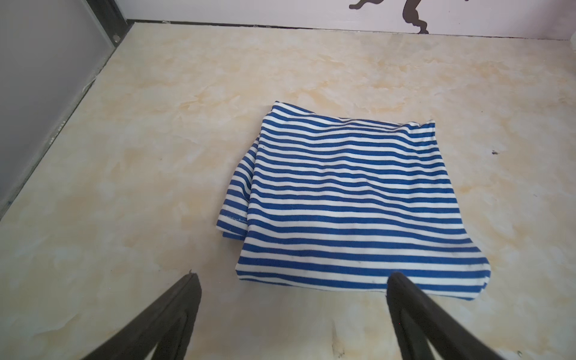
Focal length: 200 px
The approach-axis offset between the TCP and the striped cloth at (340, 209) is 3.7 inches.
The TCP must translate sideways to align with the striped cloth, by 1.9 inches right.
